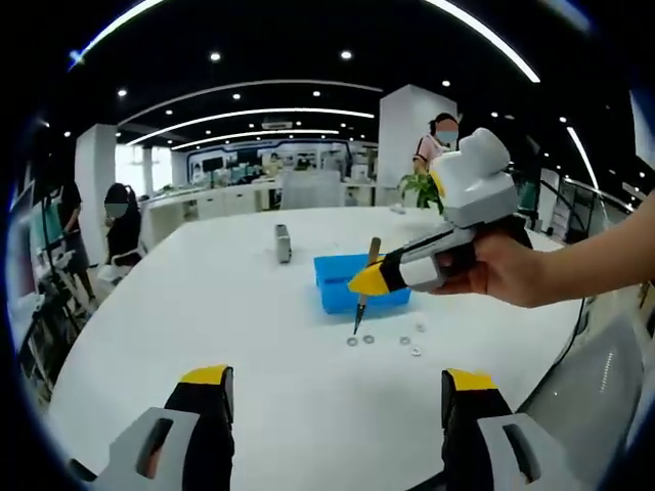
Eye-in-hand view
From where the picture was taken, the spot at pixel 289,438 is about 0.164 meters away.
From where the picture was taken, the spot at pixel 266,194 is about 3.232 meters away.
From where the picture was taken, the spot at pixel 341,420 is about 0.187 meters away.
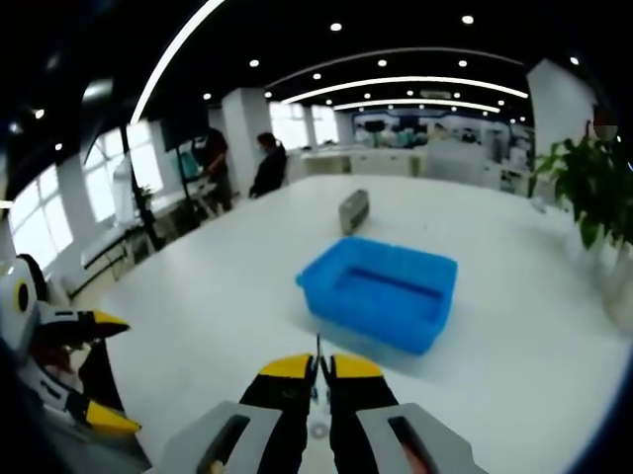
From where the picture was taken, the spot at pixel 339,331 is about 0.231 meters away.
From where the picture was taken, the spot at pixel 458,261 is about 0.307 meters away.
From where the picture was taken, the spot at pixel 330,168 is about 3.358 meters away.
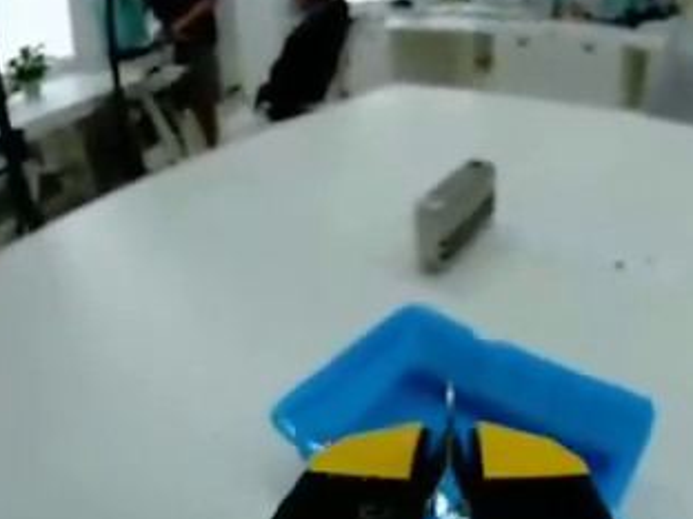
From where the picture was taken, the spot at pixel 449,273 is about 0.423 meters away.
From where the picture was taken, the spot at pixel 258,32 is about 3.665 meters away.
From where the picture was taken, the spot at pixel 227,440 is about 0.294 meters away.
